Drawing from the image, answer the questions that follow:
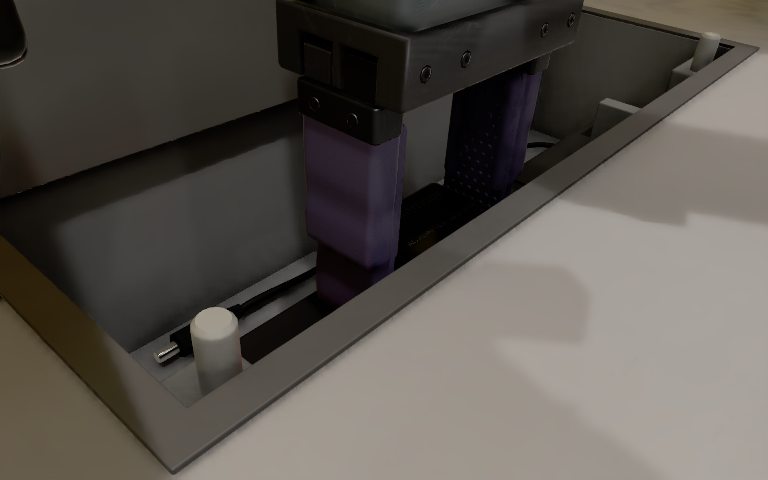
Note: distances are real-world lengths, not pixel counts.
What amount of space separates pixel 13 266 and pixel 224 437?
83 mm

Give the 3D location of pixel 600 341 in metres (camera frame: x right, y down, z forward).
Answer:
(0.054, 0.025, 0.159)

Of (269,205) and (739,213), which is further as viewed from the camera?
(269,205)

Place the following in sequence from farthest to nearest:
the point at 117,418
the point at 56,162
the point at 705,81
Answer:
1. the point at 705,81
2. the point at 56,162
3. the point at 117,418

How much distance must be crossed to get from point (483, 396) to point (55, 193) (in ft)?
0.529

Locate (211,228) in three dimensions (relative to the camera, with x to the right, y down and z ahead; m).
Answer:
(-0.075, -0.005, 0.277)

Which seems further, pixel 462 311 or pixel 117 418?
pixel 462 311

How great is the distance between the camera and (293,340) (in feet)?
0.492

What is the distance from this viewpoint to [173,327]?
28.4cm

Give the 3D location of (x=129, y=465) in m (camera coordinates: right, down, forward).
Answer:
(-0.049, 0.043, 0.122)

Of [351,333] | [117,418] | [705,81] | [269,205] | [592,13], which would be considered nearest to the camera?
[117,418]

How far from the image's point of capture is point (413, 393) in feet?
0.463

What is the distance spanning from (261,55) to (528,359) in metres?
0.168

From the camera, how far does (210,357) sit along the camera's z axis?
13.9 centimetres

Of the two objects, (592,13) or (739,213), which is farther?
(592,13)

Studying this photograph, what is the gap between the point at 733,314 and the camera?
0.559ft

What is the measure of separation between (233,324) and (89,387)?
33 millimetres

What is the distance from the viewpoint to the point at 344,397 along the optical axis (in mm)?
139

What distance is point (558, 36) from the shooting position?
210mm

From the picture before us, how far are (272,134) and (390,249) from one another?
0.106m

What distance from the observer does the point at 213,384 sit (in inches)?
5.68

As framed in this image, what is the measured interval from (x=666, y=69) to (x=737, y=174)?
0.626ft

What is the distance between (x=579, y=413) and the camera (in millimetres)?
139
